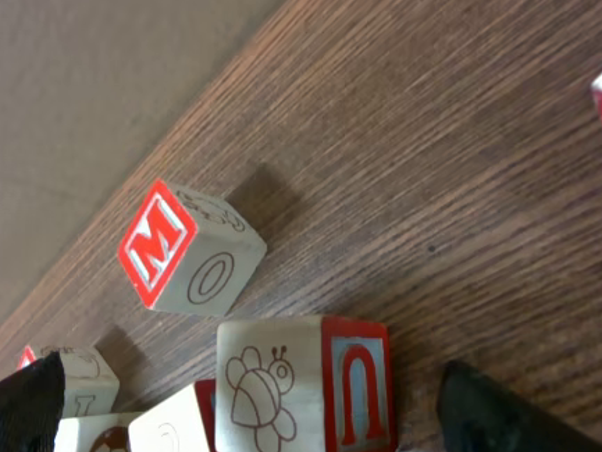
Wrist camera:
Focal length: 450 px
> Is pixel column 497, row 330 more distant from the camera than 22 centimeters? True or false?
False
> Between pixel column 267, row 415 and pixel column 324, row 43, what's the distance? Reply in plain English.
The distance is about 11.8 centimeters.
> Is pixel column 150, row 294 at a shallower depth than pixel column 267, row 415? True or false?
False
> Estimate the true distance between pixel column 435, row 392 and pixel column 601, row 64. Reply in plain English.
That's roughly 8.0 centimeters.
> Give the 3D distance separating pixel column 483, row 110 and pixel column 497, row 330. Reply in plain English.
Around 5.3 centimeters.
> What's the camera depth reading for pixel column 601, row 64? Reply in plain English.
Somewhere near 10.2 centimeters.
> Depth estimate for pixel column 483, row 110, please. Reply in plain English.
About 11.5 centimeters.
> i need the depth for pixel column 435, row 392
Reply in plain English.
The camera is 10.8 centimeters from pixel column 435, row 392.
